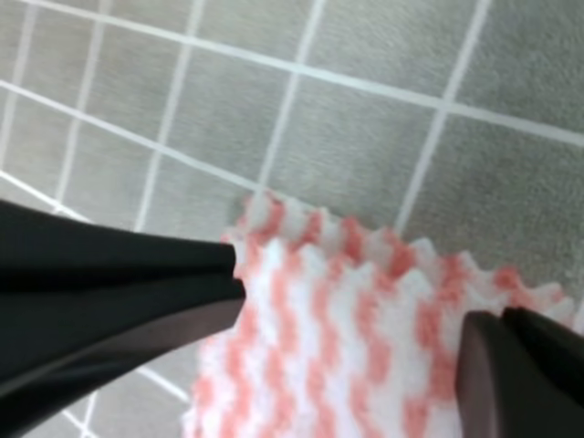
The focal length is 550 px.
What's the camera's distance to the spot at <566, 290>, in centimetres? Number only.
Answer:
12.9
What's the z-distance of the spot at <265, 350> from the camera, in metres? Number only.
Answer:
0.165
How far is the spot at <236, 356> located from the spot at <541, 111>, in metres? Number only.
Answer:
0.108
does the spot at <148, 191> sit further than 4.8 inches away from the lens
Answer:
Yes
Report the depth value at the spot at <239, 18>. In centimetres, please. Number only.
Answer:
18.0
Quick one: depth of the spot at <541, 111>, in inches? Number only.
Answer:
5.2
